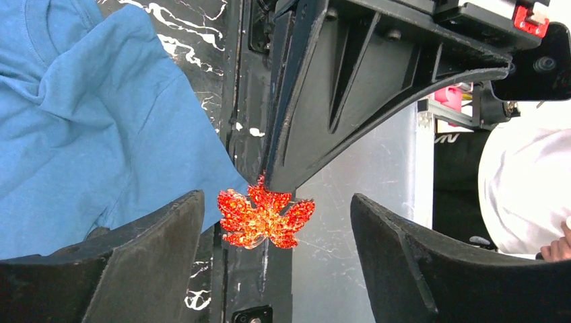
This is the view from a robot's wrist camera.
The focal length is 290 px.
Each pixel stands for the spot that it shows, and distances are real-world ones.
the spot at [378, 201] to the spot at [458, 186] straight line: 46.6 centimeters
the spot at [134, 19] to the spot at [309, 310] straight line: 52.0 centimeters
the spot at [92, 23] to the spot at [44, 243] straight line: 25.2 centimeters
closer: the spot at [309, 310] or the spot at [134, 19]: The spot at [134, 19]
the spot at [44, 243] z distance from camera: 30.6 centimeters
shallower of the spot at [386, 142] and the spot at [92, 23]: The spot at [92, 23]
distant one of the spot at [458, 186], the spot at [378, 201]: The spot at [458, 186]
